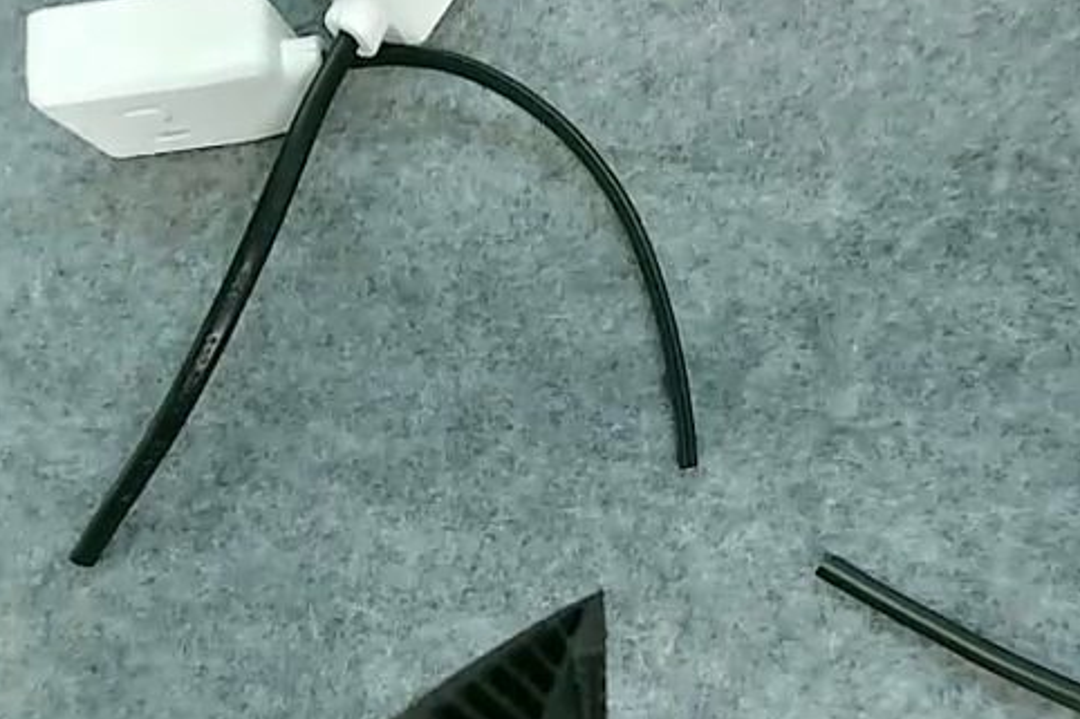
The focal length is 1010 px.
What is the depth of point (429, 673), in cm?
20.3
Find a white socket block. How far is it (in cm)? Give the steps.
Location: (191, 68)
Edge pixels: (30, 89), (319, 51)
Apparent size = √((319 - 30)² + (89 - 51)²) = 291 px
True size ≈ 5.6 cm
Distance = focal length · true size / apparent size = 1010 · 5.6 / 291 = 19.4 cm
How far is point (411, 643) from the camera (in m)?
0.204
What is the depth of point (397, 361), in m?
0.210
